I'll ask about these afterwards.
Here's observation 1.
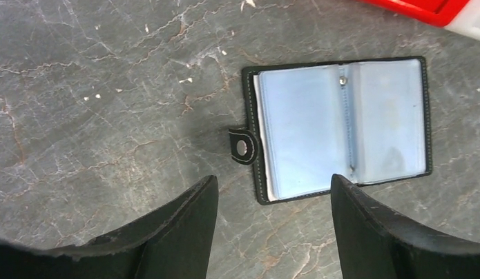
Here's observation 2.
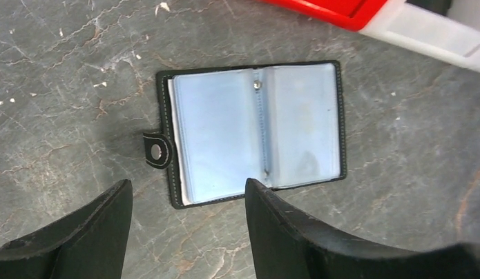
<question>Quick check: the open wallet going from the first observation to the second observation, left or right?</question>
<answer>Left</answer>
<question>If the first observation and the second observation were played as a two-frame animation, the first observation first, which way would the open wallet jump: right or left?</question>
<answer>Left</answer>
